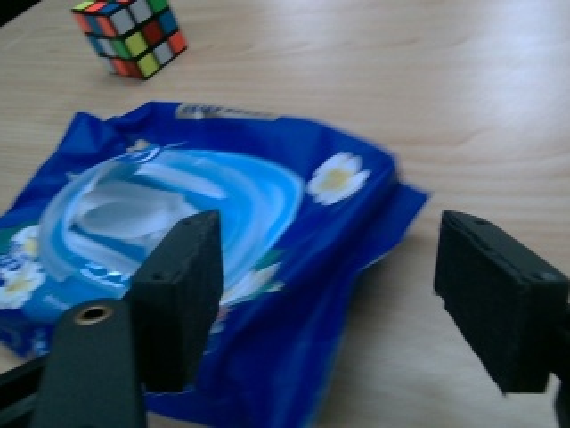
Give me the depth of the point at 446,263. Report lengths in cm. 9.3cm
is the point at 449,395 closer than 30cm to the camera Yep
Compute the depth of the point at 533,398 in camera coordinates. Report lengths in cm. 12.2cm
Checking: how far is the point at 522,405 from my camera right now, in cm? 12.2cm
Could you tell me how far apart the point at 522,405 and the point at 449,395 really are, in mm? 22mm
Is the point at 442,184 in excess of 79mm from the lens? Yep
